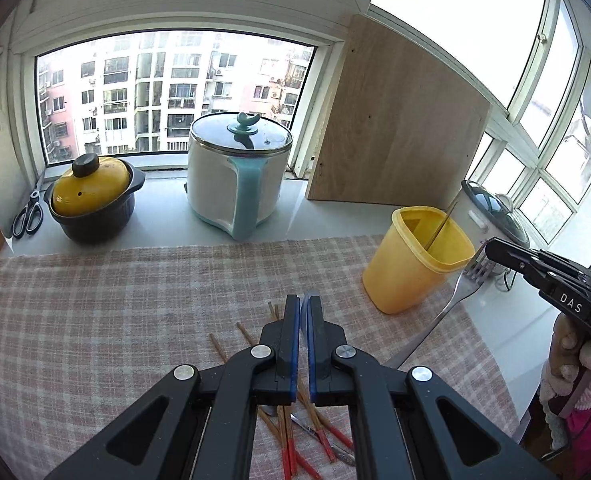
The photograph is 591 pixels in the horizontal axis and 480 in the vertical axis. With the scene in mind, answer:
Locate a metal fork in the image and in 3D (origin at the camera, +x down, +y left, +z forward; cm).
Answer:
(456, 296), at (5.2, -14.8, 18.8)

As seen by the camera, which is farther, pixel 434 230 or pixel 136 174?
pixel 434 230

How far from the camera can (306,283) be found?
369 millimetres

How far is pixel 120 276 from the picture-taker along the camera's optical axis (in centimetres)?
28.4

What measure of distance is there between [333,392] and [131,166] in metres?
0.44

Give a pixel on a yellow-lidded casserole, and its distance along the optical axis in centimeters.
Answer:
(92, 196), 25.8 centimeters

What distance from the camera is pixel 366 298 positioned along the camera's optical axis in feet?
1.24

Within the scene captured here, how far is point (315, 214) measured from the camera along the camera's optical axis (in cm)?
50.1

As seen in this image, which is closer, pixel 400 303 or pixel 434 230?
pixel 400 303

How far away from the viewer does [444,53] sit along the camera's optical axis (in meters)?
0.44

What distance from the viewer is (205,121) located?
35.3 cm

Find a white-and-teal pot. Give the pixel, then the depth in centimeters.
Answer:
(240, 179), 29.9 centimeters

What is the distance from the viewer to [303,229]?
0.46 meters

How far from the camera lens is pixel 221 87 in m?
0.43

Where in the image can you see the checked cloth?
[101, 307]

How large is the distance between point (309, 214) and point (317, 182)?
2.86 inches

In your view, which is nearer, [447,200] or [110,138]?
[110,138]

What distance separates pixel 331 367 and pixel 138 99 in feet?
1.84

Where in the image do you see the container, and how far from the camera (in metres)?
(416,267), 0.284 metres

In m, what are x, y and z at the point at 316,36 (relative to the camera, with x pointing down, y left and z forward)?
(-0.390, -0.038, 0.351)

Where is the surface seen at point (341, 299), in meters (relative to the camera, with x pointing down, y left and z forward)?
(0.091, -0.070, 0.365)

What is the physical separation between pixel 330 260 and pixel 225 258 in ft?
0.57
